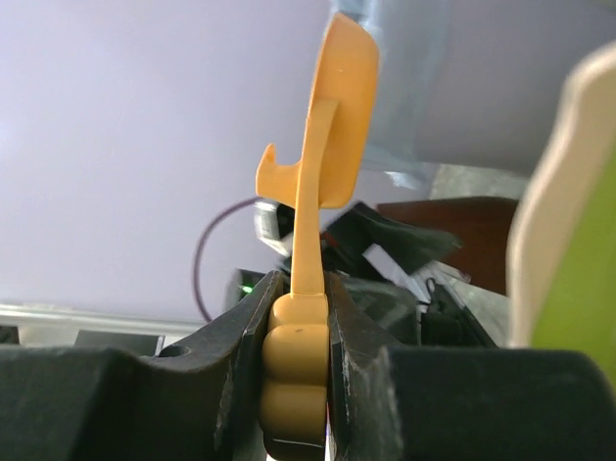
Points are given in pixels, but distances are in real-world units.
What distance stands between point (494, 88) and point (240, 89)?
0.461m

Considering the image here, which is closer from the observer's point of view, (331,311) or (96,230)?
(331,311)

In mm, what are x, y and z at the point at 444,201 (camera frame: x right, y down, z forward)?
(177, -38, 494)

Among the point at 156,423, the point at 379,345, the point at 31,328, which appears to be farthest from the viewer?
the point at 31,328

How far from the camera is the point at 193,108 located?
69.6 cm

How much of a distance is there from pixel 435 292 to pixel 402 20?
1.538ft

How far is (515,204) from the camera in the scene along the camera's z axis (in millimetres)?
479

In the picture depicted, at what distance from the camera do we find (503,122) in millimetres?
386

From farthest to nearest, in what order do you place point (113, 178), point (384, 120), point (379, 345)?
point (113, 178), point (384, 120), point (379, 345)

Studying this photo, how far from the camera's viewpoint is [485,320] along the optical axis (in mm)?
542

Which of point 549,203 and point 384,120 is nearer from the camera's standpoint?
point 549,203

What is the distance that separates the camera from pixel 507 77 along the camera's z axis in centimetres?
35.5

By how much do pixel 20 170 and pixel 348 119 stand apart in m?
0.778

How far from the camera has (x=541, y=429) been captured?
2.9 cm

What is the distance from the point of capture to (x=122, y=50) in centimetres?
64.6

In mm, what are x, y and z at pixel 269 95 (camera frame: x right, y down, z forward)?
(-69, -245, 698)

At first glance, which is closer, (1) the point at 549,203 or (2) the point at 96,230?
(1) the point at 549,203

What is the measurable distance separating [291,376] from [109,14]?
2.381 feet

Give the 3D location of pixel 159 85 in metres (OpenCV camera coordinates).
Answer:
(-0.261, -0.254, 0.675)

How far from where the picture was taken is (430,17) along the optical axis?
0.311 m

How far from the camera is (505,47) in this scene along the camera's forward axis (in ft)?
1.126

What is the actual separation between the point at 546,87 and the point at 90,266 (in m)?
0.852

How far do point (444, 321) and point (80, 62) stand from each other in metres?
0.730
